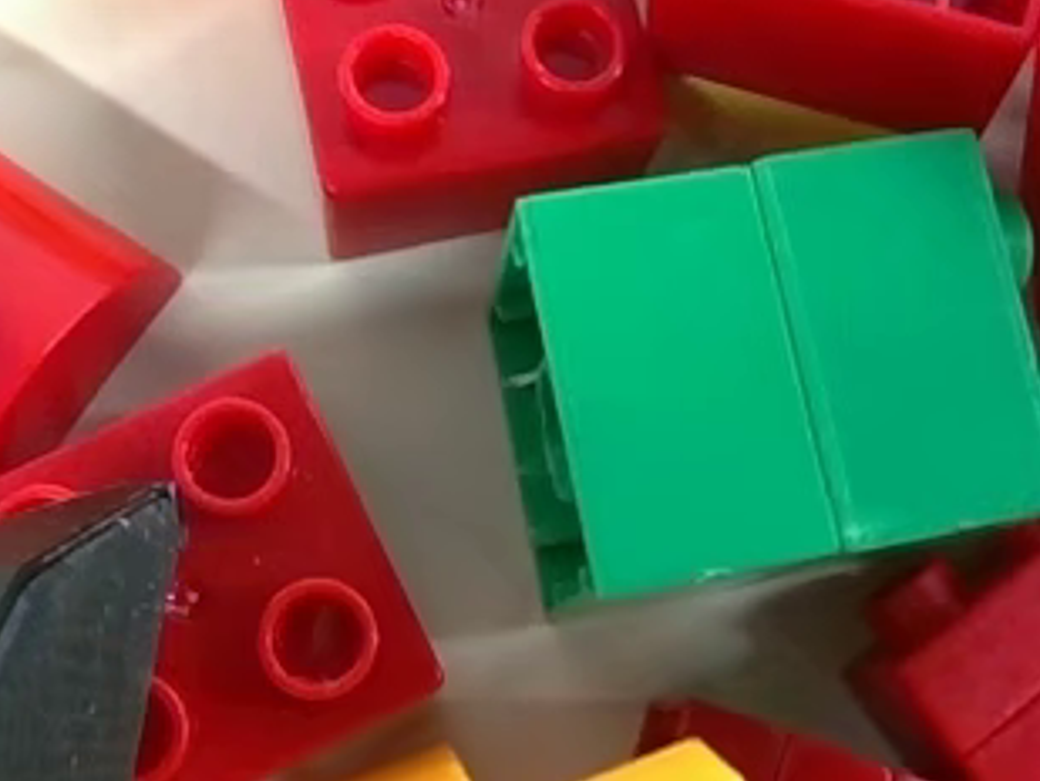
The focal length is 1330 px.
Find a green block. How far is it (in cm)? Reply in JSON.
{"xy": [950, 429], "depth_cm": 10.1}
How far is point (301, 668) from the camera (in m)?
0.10
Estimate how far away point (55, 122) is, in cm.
12.8
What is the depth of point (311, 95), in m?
0.12
